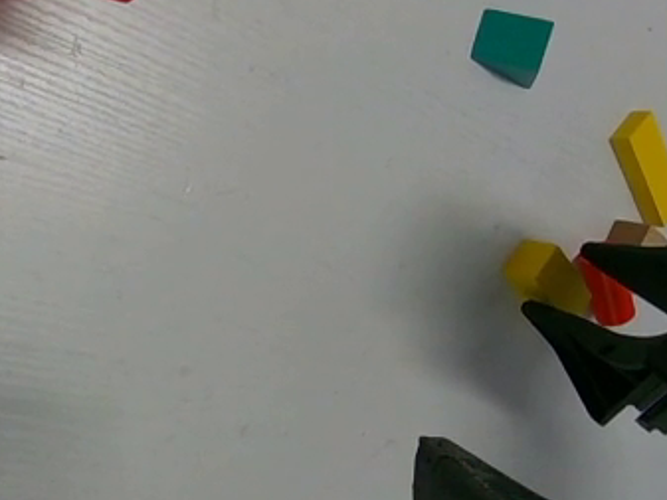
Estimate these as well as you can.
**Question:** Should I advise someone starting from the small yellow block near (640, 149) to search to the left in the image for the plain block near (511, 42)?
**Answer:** yes

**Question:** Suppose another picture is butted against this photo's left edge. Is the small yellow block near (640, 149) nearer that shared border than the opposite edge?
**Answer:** no

